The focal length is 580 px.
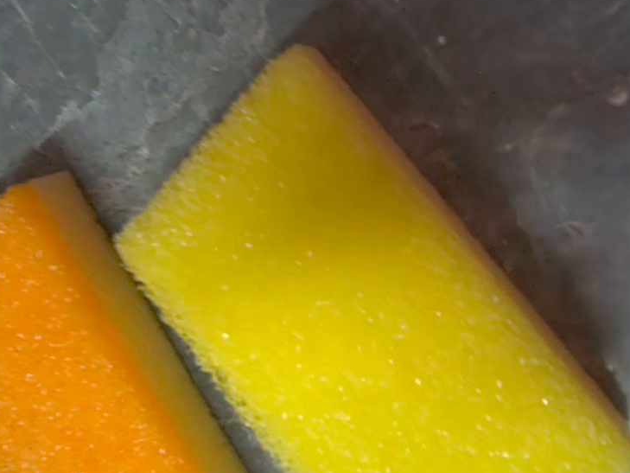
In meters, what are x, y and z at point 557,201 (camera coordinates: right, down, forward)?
(0.057, -0.008, 0.131)

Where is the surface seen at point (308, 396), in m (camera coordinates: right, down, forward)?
(0.000, 0.036, 0.145)

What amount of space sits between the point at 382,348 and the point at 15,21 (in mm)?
132

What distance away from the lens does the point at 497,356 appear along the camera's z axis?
126 millimetres

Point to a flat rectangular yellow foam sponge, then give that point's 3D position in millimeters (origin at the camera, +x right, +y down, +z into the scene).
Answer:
[374, 312], at (14, 16, 134)

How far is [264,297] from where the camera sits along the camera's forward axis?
5.62 inches

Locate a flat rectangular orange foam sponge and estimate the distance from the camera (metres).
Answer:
(78, 367), 0.167 metres

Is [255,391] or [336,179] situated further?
[255,391]

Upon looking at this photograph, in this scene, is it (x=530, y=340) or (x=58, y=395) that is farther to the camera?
(x=58, y=395)

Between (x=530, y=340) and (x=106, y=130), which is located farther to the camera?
(x=106, y=130)

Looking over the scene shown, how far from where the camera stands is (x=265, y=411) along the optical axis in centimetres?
15.1

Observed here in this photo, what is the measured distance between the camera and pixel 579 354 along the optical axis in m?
0.138

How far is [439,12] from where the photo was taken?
129 millimetres

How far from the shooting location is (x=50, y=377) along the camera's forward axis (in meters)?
0.171

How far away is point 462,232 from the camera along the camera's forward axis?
0.130 meters

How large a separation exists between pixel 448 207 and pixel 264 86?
5.2 cm

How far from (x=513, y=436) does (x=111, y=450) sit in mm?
108

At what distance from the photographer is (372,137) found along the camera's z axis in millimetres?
127

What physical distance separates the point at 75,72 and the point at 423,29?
9.8 cm
